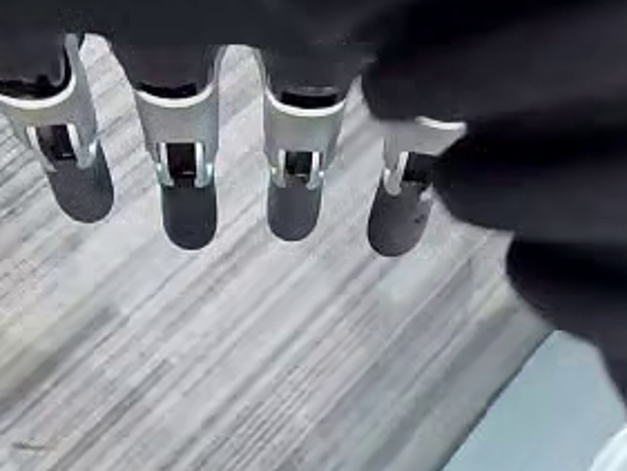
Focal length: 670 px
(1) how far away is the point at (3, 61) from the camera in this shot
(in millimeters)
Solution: 109 mm.
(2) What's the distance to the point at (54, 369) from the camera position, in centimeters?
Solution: 58.2 cm.
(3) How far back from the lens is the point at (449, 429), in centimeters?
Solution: 73.1 cm.
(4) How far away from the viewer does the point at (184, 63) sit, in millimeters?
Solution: 125 mm.
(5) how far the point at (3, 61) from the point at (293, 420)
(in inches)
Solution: 23.3 in.
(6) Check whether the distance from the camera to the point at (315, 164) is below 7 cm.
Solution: No.
